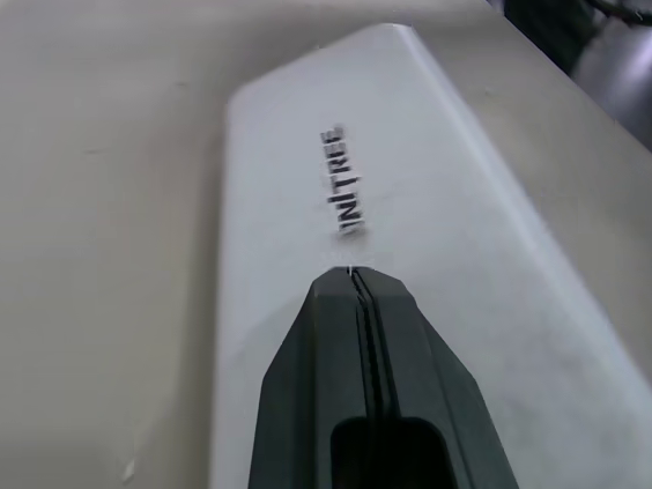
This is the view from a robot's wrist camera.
### Assess if the point at (502, 457) is at a larger distance from the camera than the point at (385, 235).
1) No
2) Yes
1

### How far back from the lens is the point at (395, 136)?
1) 66 mm
2) 134 mm
2

### How much is the distance from the point at (395, 136) to the point at (441, 281)?
1) 25 mm
2) 18 mm
3) 36 mm
4) 52 mm
4

### Checking: how far is the point at (563, 451) from my camera right now?
1) 36 mm
2) 161 mm
3) 77 mm
4) 340 mm
3

